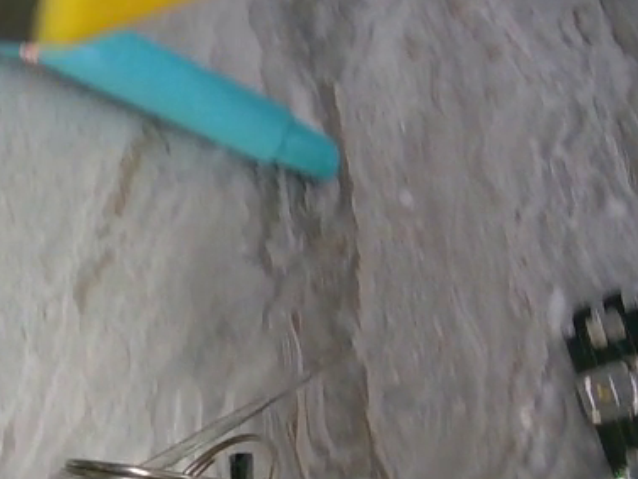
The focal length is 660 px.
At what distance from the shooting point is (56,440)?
26.1 cm

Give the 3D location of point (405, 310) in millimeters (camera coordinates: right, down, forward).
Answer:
(46, 39, 369)

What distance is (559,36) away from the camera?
556 mm

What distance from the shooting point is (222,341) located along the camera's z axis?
0.314 meters

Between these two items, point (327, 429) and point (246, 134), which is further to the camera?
point (246, 134)

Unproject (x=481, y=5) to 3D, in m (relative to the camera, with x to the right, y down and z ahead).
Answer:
(0.121, -0.177, 0.531)

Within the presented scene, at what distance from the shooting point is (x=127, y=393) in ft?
0.930

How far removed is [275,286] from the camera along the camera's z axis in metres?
0.340

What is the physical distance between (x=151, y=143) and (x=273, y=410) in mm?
154

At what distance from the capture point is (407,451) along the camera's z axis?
330 millimetres

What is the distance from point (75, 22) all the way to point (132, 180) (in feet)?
0.863

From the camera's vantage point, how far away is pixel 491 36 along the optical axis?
518 millimetres

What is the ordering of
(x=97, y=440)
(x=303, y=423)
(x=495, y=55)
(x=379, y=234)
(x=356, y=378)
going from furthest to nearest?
(x=495, y=55)
(x=379, y=234)
(x=356, y=378)
(x=303, y=423)
(x=97, y=440)

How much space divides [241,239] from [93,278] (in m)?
0.080

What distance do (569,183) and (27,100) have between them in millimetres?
353

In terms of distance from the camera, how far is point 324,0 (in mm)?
459

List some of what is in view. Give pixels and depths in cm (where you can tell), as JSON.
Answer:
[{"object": "keyring", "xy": [137, 474]}, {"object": "turquoise stick", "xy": [185, 95], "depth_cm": 33.7}]
